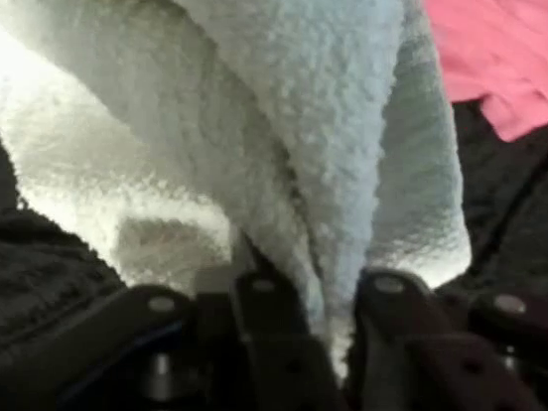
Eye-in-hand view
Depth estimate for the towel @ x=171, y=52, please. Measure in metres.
0.134 metres.
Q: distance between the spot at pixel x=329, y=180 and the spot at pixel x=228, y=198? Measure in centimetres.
1.9 centimetres.
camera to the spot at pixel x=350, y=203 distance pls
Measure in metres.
0.130 metres.
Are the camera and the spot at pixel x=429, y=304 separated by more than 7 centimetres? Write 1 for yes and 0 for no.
1
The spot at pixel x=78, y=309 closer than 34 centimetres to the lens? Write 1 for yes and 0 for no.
0
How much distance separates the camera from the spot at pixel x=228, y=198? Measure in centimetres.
13.6 centimetres.
